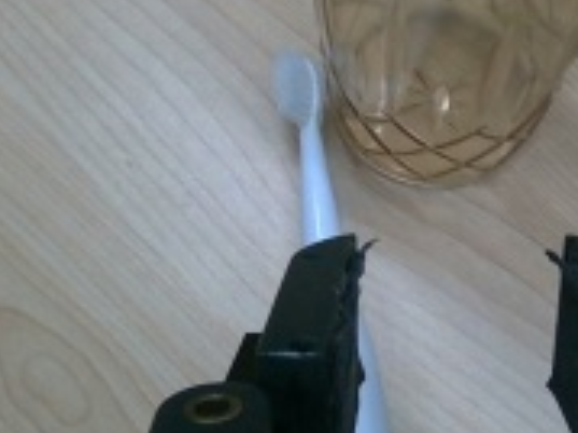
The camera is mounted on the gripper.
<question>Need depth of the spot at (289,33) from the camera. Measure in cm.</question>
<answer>approximately 25.0cm</answer>
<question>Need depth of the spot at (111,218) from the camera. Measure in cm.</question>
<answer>approximately 22.9cm</answer>
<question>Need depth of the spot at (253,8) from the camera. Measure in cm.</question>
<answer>approximately 25.5cm</answer>
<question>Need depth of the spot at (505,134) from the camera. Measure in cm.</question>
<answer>approximately 19.4cm</answer>
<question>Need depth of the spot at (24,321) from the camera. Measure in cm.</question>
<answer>approximately 21.9cm</answer>
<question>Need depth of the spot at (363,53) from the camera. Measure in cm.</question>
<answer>approximately 17.0cm</answer>
